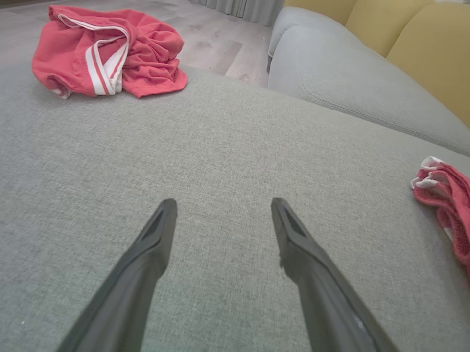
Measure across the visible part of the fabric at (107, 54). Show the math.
Actual size: about 16.1 cm
Endpoints: (36, 50), (176, 58)
Apparent size = sqrt((176 - 36)^2 + (58 - 50)^2) = 140 px
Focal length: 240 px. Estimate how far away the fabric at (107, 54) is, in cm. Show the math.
Depth = focal length * actual size / apparent size = 240 * 16.1 / 140 = 27.6 cm
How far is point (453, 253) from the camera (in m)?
0.200
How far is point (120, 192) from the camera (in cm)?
17.4
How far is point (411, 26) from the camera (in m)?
1.209
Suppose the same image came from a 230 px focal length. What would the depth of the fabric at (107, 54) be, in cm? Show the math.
Depth = focal length * actual size / apparent size = 230 * 16.1 / 140 = 26.5 cm
